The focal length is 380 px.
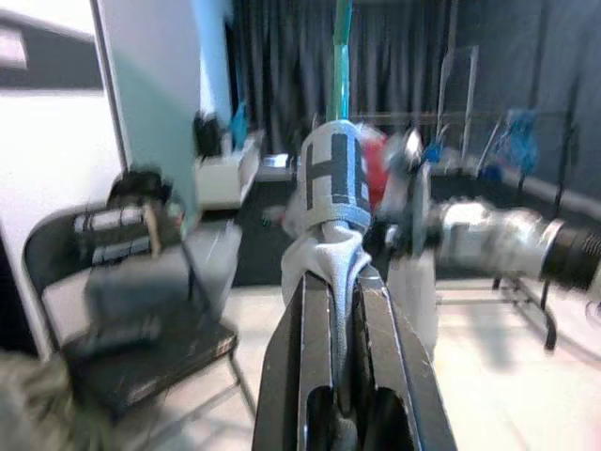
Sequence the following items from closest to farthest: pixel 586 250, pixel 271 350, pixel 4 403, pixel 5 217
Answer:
1. pixel 271 350
2. pixel 586 250
3. pixel 4 403
4. pixel 5 217

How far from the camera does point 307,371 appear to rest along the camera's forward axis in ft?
0.22

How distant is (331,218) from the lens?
0.346 feet

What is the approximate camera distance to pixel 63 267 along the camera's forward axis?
98.7 centimetres

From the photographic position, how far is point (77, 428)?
0.88 metres

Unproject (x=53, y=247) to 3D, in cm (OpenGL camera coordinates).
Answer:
(-65.1, -6.1, -98.3)

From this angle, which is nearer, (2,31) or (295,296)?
(295,296)

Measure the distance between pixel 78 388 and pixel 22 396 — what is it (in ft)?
0.44

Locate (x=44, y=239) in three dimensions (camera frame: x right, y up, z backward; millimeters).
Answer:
(-672, -39, -978)

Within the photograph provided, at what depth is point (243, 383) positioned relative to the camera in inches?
47.14

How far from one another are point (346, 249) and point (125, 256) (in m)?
1.12

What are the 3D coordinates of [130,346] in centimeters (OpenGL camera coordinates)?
(-45.7, -32.1, -99.5)

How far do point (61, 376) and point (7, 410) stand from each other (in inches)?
5.37

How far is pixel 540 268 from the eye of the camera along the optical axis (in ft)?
1.32

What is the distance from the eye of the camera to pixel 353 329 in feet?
0.27

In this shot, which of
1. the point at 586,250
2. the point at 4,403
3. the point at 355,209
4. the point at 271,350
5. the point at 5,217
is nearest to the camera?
the point at 271,350

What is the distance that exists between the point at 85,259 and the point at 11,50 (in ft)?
2.34

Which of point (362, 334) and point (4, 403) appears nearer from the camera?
point (362, 334)

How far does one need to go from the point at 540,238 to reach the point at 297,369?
42.0 cm

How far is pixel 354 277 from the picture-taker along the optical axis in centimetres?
9.4

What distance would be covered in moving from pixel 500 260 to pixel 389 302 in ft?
1.30

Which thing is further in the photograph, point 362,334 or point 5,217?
point 5,217

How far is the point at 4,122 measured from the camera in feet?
3.64
